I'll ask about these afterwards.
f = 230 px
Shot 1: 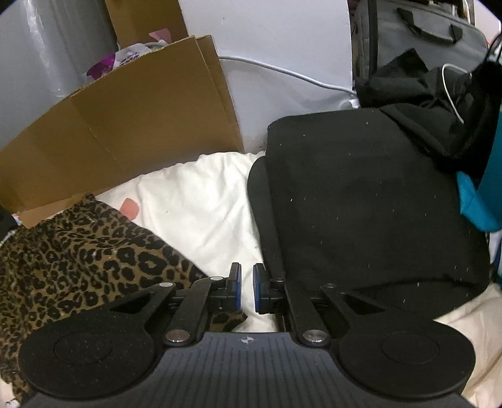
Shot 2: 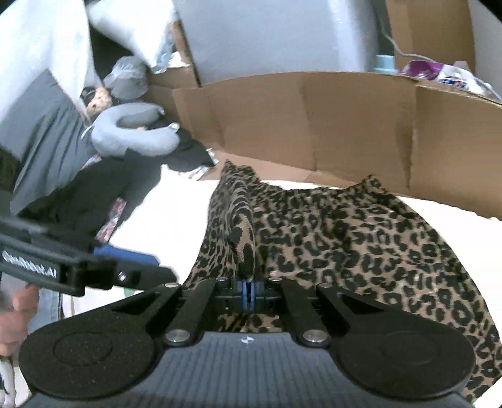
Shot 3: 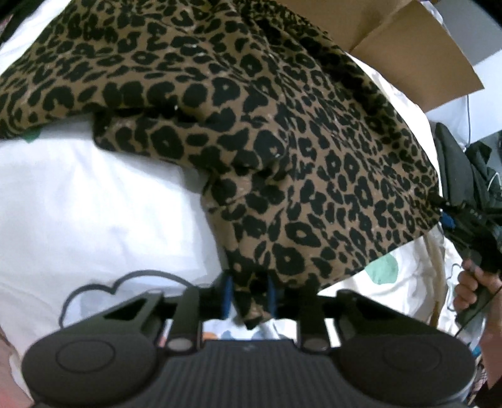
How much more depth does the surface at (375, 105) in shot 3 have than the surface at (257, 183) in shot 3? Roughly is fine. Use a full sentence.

The surface at (375, 105) in shot 3 is farther from the camera than the surface at (257, 183) in shot 3 by 10cm.

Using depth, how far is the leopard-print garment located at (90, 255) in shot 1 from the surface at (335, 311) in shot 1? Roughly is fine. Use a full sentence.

The leopard-print garment located at (90, 255) in shot 1 and the surface at (335, 311) in shot 1 sit about 28cm from each other.

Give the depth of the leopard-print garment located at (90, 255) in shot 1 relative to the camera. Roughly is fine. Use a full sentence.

The z-distance from the camera to the leopard-print garment located at (90, 255) in shot 1 is 24cm.

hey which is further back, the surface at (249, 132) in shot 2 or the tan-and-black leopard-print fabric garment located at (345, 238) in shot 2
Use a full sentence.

When the surface at (249, 132) in shot 2 and the tan-and-black leopard-print fabric garment located at (345, 238) in shot 2 are compared by camera distance, the farther is the surface at (249, 132) in shot 2.

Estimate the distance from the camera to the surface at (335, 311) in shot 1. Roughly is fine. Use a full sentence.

The depth at the surface at (335, 311) in shot 1 is 7cm.

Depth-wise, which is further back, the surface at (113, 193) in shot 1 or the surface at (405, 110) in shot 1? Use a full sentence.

Between the surface at (113, 193) in shot 1 and the surface at (405, 110) in shot 1, the more distant from the lens is the surface at (113, 193) in shot 1.

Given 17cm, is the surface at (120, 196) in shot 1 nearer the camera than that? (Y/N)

N

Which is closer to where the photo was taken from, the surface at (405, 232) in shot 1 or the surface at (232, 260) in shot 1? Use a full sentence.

Between the surface at (405, 232) in shot 1 and the surface at (232, 260) in shot 1, the one more in the foreground is the surface at (405, 232) in shot 1.

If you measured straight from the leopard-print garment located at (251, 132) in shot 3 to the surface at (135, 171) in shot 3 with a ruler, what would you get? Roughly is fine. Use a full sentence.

The surface at (135, 171) in shot 3 lies at a distance from the leopard-print garment located at (251, 132) in shot 3 of about 8cm.

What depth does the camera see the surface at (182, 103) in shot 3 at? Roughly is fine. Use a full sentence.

The surface at (182, 103) in shot 3 lies at roughly 13cm from the camera.

